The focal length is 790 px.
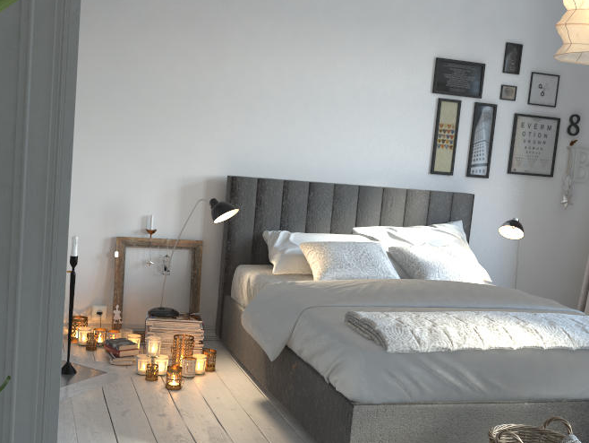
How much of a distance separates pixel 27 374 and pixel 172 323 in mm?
3449

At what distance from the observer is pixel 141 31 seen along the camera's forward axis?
4.68 metres

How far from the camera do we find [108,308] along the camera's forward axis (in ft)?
15.8

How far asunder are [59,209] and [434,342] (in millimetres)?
2236

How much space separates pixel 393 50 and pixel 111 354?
2620mm

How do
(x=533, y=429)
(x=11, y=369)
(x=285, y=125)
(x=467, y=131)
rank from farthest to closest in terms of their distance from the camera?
(x=467, y=131)
(x=285, y=125)
(x=533, y=429)
(x=11, y=369)

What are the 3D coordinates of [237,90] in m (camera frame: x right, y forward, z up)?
(-0.35, 4.91, 0.81)

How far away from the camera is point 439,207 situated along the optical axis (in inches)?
207

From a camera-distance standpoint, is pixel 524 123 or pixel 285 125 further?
pixel 524 123

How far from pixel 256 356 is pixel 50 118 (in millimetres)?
3234

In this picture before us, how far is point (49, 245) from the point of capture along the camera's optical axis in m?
1.04

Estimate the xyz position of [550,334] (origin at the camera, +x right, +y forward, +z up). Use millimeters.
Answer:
(1054, 3281, -463)

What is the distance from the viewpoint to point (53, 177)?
1034 mm

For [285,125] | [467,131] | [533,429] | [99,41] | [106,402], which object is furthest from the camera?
[467,131]

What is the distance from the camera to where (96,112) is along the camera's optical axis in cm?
465

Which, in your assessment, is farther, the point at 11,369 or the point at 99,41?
the point at 99,41

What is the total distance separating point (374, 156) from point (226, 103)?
105 centimetres

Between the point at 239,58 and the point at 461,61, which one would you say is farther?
the point at 461,61

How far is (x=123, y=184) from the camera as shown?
4.75 metres

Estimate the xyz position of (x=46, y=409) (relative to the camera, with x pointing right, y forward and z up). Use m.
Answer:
(-0.34, 1.06, -0.26)

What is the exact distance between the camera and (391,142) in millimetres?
5276

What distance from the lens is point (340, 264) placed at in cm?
432

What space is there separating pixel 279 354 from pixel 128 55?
205cm
